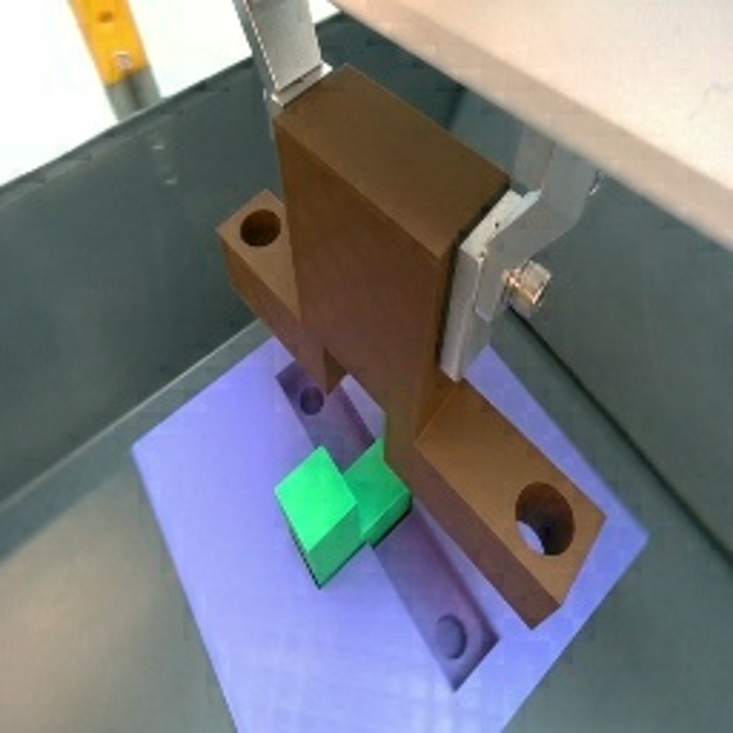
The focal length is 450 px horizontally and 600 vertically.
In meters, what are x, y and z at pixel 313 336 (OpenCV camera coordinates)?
(-0.018, -0.009, 0.181)

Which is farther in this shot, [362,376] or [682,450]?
[682,450]

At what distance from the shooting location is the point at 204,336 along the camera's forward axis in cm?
37.6

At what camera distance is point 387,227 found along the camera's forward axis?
0.11 meters

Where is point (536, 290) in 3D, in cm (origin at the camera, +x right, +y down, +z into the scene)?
(4.1, -1.3, 10.3)

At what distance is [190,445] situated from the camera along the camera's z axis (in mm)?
291

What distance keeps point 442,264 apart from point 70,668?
1.050 feet

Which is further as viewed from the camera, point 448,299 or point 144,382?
point 144,382

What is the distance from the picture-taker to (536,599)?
0.15 m

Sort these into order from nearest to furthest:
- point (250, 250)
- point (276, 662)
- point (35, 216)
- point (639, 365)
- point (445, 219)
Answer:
point (445, 219), point (250, 250), point (276, 662), point (35, 216), point (639, 365)

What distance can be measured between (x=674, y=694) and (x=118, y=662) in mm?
350

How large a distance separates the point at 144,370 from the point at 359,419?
0.18 metres

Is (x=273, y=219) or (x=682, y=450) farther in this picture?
(x=682, y=450)

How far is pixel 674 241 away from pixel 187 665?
39.5 cm

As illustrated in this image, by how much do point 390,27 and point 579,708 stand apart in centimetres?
30.6

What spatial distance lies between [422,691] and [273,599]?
0.289ft

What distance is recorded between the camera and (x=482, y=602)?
247mm

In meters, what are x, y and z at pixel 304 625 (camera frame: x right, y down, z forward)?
(-0.029, 0.107, 0.245)

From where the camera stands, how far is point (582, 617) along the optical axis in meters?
0.24

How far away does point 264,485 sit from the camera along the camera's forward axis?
27.9cm

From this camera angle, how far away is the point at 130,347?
1.121 feet

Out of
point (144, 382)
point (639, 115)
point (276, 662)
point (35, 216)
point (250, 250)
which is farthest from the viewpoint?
point (144, 382)

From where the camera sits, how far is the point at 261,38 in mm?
122
